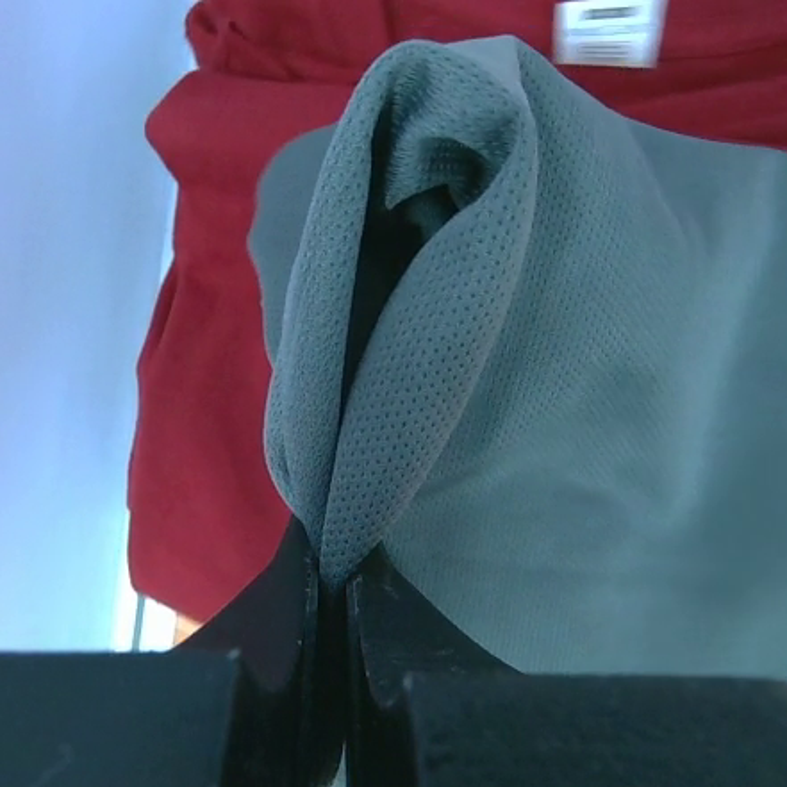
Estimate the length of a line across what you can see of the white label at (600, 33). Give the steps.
Physical span ≈ 2.8 cm
Edge pixels: (555, 33), (661, 33)
Span in the image = 661 - 555 = 106 px
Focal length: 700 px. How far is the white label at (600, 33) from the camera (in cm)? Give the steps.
Distance = focal length * physical span / span in the image = 700 * 2.8 / 106 = 18.5 cm
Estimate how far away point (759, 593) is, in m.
0.184
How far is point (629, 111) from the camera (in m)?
0.195
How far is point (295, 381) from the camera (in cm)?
11.1
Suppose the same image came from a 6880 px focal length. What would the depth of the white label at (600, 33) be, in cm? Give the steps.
Distance = focal length * physical span / span in the image = 6880 * 2.8 / 106 = 181.7 cm
